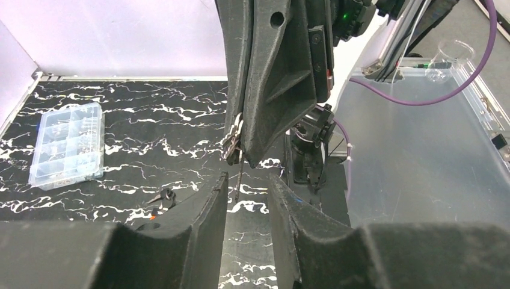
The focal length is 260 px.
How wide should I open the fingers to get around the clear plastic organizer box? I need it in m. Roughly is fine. 0.15
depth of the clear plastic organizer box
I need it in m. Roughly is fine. 0.58
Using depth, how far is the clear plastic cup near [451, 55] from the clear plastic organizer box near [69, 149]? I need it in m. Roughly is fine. 1.01
